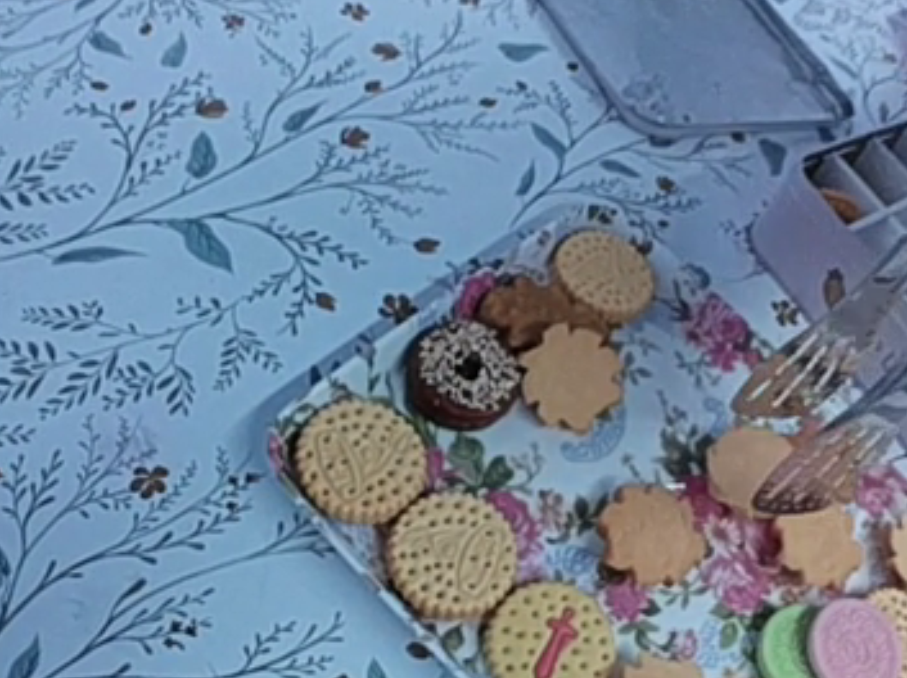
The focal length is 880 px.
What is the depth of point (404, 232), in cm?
39.2
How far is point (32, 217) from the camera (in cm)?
35.4
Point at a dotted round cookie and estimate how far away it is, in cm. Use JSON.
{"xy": [545, 643], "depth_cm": 30.5}
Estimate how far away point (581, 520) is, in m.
0.34
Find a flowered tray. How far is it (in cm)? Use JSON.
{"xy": [689, 353], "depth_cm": 39.1}
